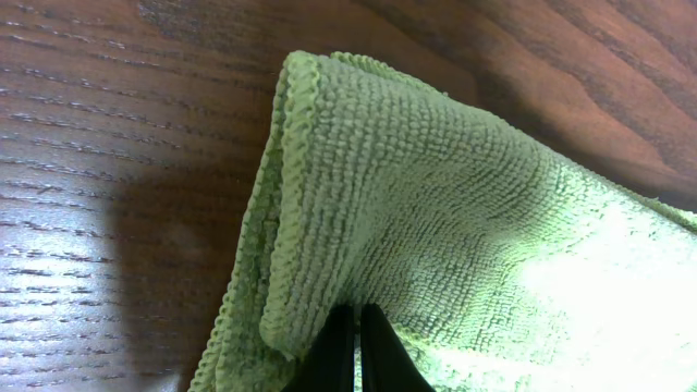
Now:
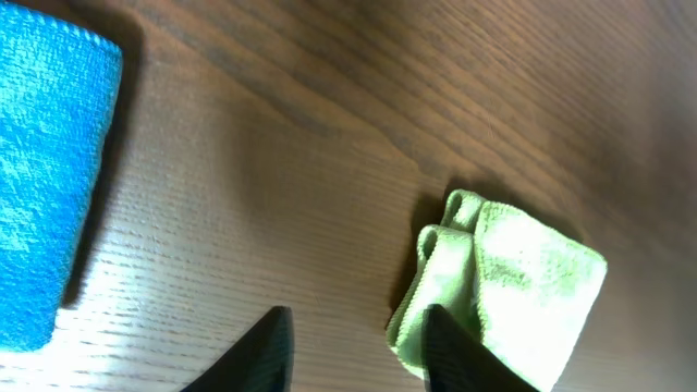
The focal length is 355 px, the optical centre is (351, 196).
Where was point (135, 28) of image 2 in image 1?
out of view
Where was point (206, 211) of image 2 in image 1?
out of view
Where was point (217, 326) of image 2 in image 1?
out of view
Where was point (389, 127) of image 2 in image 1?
out of view
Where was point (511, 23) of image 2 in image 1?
out of view
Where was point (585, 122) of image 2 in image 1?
out of view
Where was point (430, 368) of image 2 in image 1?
on the gripper
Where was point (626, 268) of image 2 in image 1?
out of view
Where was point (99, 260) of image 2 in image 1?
out of view
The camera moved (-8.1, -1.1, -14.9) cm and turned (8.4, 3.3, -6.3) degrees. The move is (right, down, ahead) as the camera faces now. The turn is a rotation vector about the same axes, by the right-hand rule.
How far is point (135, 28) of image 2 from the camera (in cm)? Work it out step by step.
Match in image 1: out of view, so can't triangulate
Depth ≈ 15.0 cm
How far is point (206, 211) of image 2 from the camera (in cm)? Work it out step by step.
Match in image 1: out of view, so can't triangulate
Depth ≈ 17.2 cm
